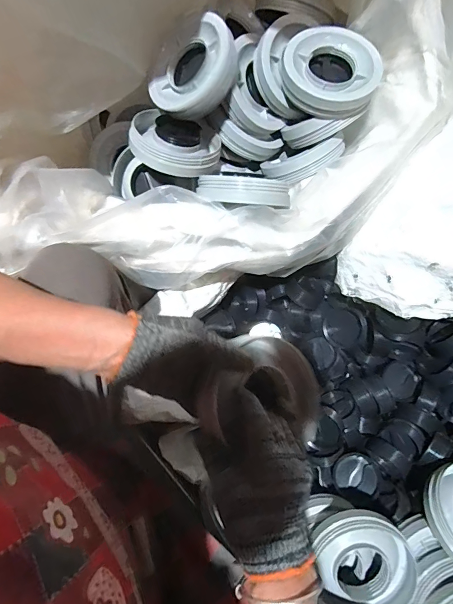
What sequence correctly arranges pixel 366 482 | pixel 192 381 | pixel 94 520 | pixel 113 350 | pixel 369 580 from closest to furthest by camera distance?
1. pixel 94 520
2. pixel 113 350
3. pixel 192 381
4. pixel 369 580
5. pixel 366 482

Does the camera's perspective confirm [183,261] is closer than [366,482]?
Yes

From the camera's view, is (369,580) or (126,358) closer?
(126,358)

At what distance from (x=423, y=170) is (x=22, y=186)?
0.52 meters

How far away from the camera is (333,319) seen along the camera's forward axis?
624 mm

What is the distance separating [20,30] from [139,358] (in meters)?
0.36

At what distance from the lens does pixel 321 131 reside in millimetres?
513

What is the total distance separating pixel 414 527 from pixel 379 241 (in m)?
0.40

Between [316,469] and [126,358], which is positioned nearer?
[126,358]

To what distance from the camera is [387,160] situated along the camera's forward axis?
1.632ft

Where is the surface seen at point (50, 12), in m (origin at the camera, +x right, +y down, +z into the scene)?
(-0.186, -0.305, 0.379)

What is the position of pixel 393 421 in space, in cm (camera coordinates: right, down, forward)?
(27.7, 19.8, 59.7)

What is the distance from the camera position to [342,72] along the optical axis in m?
0.52

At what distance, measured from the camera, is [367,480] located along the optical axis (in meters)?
0.55

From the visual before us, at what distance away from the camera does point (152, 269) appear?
499 millimetres

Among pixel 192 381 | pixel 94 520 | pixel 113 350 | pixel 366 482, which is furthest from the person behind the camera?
pixel 366 482

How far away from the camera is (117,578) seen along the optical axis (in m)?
0.24

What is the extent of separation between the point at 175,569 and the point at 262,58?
2.141 feet

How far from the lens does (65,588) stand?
200 millimetres

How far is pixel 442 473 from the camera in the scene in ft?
1.67

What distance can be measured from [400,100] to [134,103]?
41.4 cm

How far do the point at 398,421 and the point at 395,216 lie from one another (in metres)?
0.33

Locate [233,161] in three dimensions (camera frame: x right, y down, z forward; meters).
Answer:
(0.013, -0.241, 0.617)
